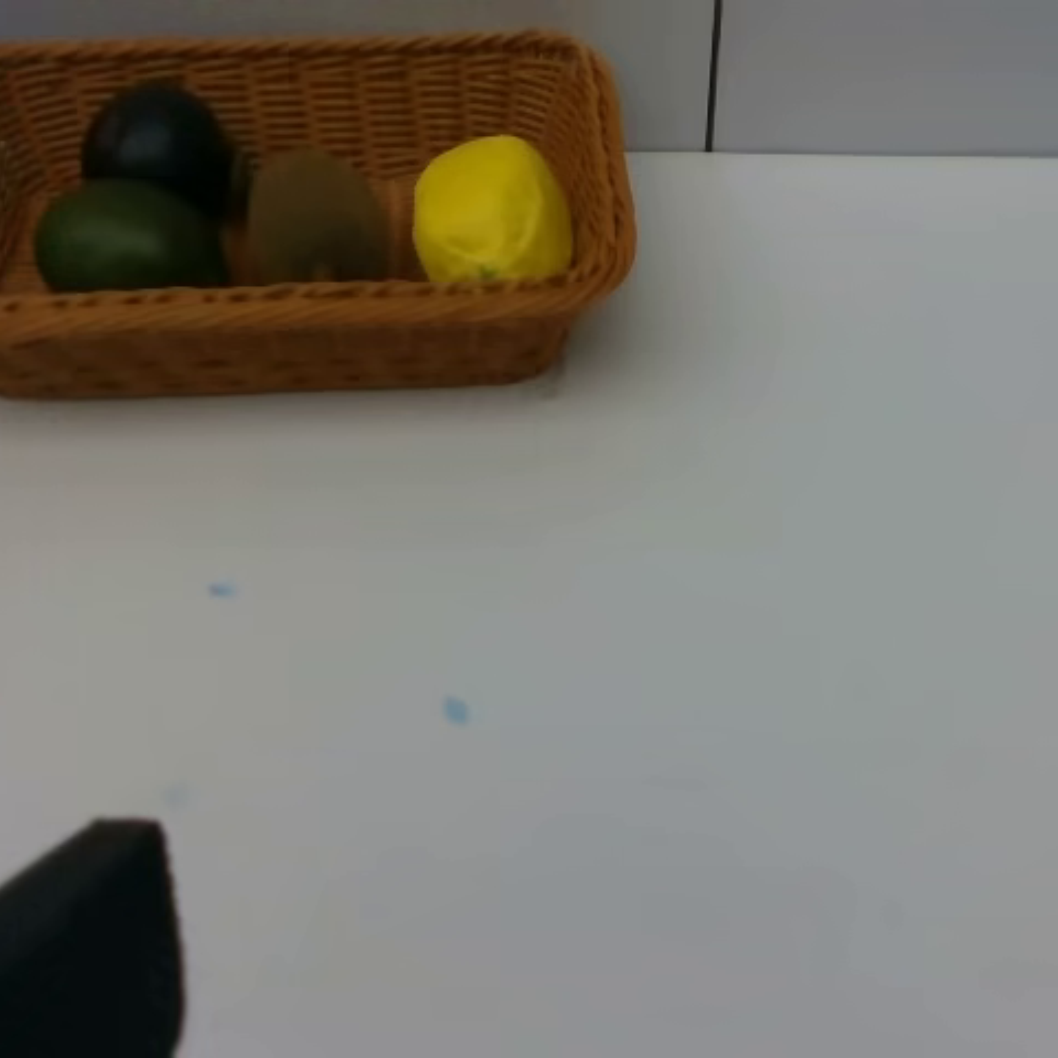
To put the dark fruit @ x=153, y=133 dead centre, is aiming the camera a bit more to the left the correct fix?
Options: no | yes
yes
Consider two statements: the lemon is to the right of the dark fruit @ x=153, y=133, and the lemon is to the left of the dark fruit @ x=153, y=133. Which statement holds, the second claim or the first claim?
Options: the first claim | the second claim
the first claim
